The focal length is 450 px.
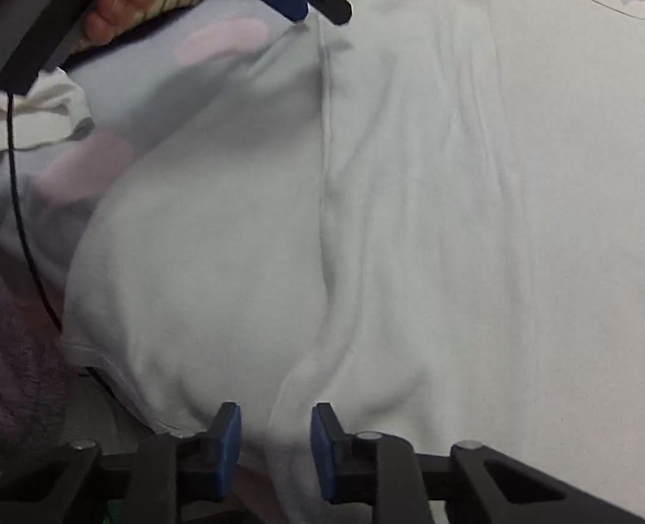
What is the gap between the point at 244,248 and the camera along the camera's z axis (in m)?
0.20

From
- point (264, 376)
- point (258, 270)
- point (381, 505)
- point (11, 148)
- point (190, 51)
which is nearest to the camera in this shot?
point (381, 505)

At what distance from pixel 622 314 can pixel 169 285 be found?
20.7 cm

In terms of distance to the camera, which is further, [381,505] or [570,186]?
[570,186]

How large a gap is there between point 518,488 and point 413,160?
178 millimetres

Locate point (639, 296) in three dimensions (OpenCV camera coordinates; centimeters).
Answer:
(15.1, 1.2, 18.0)

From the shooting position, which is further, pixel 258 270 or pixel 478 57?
pixel 478 57

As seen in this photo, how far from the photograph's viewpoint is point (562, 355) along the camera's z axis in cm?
17.0

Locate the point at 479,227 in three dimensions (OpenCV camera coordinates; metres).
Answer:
(0.072, -0.017, 0.203)

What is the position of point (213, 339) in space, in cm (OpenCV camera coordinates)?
(-4.5, 3.2, 18.4)

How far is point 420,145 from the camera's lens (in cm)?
23.0

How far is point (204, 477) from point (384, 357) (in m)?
0.10

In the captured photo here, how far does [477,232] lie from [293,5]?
192mm

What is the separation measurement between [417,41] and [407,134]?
98 mm

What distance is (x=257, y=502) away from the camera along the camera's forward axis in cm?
17.9

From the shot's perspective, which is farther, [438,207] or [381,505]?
[438,207]

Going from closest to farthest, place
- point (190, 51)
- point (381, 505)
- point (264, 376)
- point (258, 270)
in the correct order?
point (381, 505), point (264, 376), point (258, 270), point (190, 51)

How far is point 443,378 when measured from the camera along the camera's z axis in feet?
0.56

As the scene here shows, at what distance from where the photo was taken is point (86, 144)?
0.27 meters

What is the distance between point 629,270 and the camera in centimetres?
18.7

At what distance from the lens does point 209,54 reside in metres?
0.30

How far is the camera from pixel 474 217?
0.21 metres

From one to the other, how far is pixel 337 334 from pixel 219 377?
51mm
